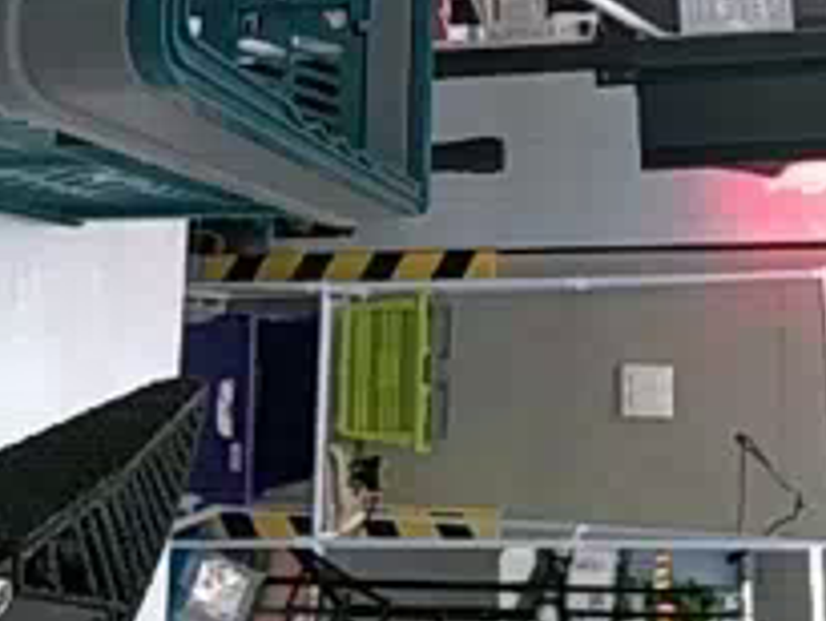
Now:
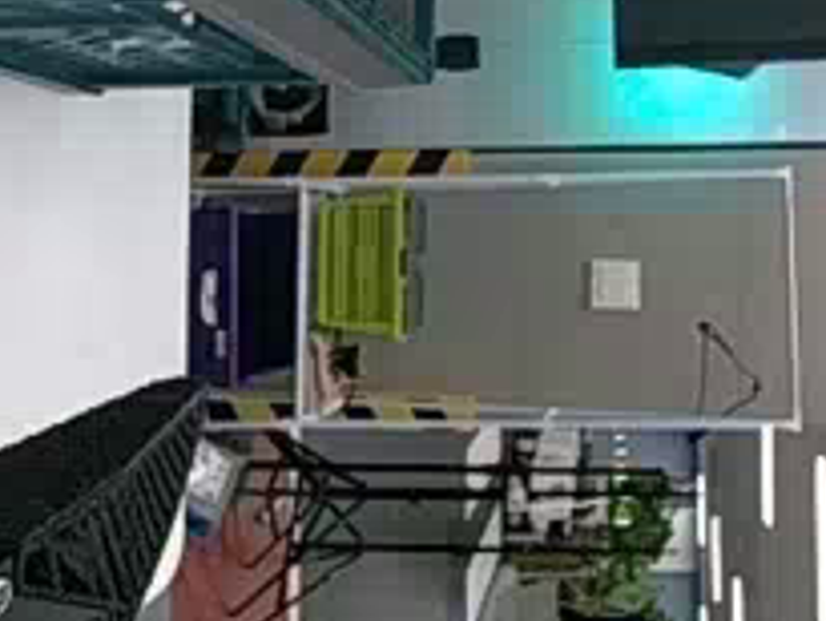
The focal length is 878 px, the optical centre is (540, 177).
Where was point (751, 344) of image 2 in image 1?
[792, 458]
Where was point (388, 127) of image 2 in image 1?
[414, 228]
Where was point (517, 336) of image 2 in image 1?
[546, 446]
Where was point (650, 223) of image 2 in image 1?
[684, 327]
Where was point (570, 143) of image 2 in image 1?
[602, 243]
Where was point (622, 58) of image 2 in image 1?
[648, 159]
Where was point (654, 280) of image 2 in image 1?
[688, 387]
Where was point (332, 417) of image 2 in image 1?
[352, 534]
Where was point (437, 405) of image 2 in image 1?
[463, 520]
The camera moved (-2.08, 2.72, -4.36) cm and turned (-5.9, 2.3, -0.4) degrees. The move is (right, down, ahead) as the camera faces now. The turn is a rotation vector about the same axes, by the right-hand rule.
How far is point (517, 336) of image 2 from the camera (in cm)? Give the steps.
Same point in image 1: (546, 446)
Lens distortion: small
Without the rotation = (546, 446) rotated by (5.9, -2.3, 0.4) degrees = (509, 350)
Shift in y = 350 - 336 = 14 px
Pixels from centre = 350 - 177 = 173 px
Depth = (focal length · move down - pixels from centre · move ahead) / shift = (878 · 2.72 - 173 · (-4.36)) / 14 = (2388.16 - (-754.28)) / 14 = 3142.44 / 14 = 224.5 cm
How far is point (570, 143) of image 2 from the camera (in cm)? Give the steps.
Same point in image 1: (602, 243)
Lens distortion: small
Without the rotation = (602, 243) rotated by (5.9, -2.3, 0.4) degrees = (566, 153)
Shift in y = 153 - 143 = 10 px
Pixels from centre = 153 - 177 = -24 px
Depth = (focal length · move down - pixels from centre · move ahead) / shift = (878 · 2.72 - (-24) · (-4.36)) / 10 = (2388.16 - 104.64) / 10 = 2283.52 / 10 = 228.4 cm
